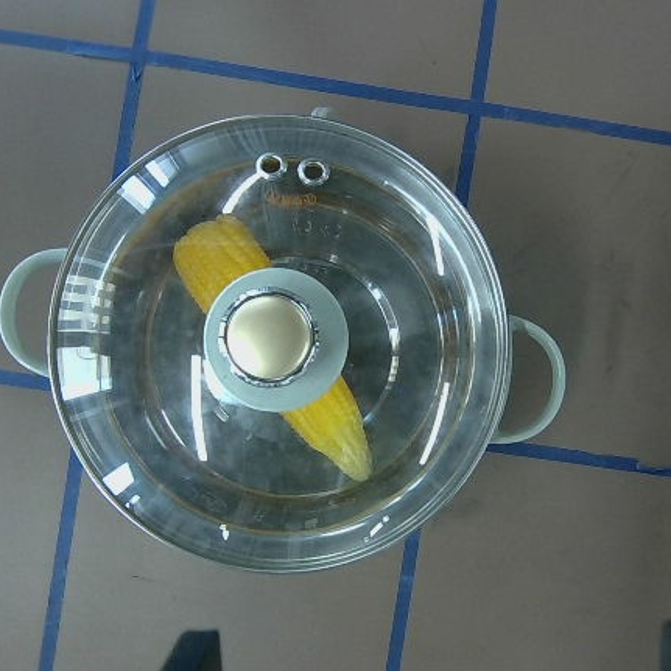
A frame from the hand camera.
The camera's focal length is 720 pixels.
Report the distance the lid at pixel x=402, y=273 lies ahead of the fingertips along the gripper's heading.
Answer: Approximately 27.4 cm.
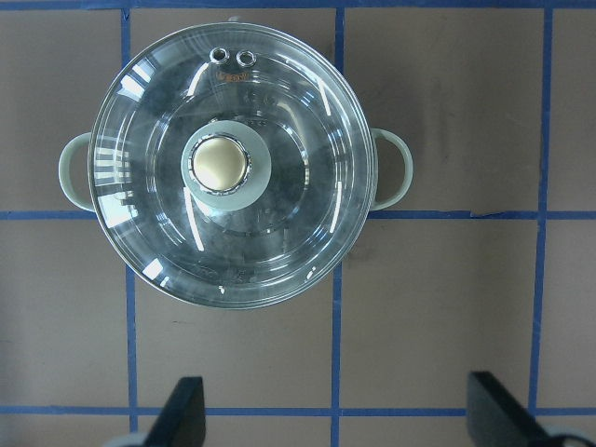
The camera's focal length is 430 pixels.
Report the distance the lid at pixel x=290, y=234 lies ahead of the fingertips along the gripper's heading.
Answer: Approximately 27.6 cm.
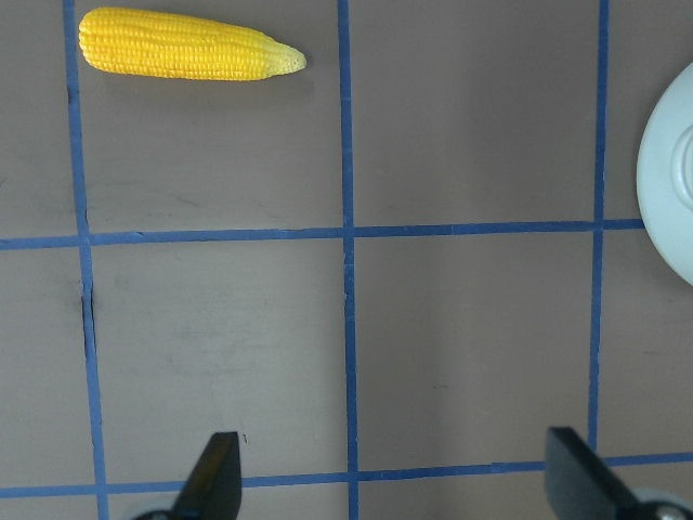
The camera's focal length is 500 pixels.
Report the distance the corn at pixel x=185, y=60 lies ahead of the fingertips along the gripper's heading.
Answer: Approximately 26.7 cm.
